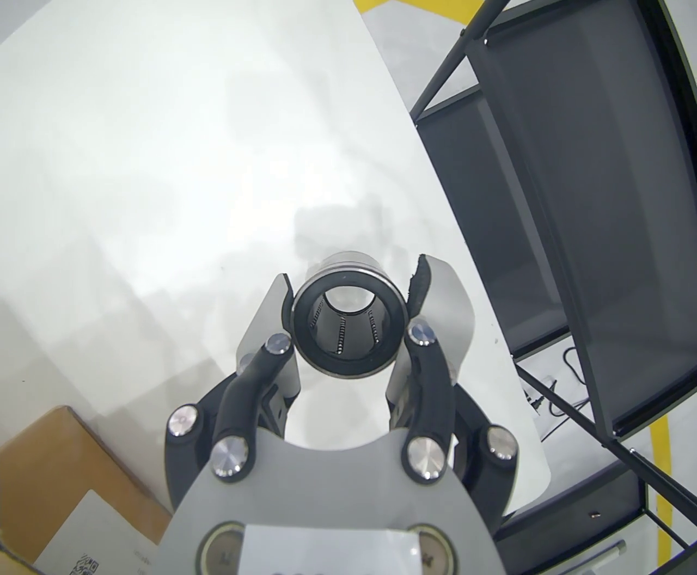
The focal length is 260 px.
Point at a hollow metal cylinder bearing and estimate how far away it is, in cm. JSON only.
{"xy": [332, 324], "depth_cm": 13.6}
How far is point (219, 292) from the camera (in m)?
0.188
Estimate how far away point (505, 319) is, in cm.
83.7
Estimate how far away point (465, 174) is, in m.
0.772
